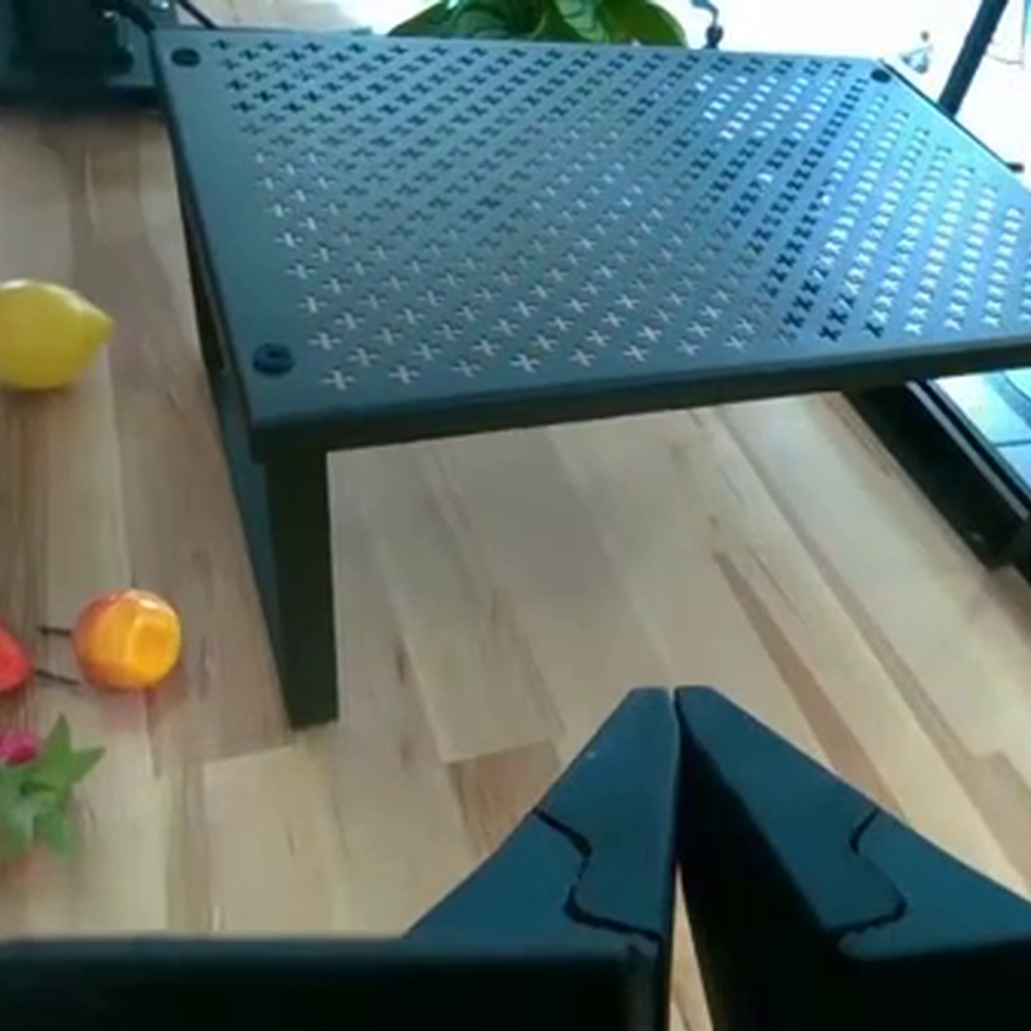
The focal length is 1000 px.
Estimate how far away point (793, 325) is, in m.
0.30
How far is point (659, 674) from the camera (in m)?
0.37
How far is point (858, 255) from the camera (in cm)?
33.5
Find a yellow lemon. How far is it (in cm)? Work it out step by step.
Position in the image: (26, 334)
Endpoints: (2, 384), (49, 284)
Size in the image = √((49 − 2)² + (384 − 284)²) = 110 px
Real size ≈ 4.4 cm
Distance = focal length × real size / size in the image = 1000 × 4.4 / 110 = 40.0 cm
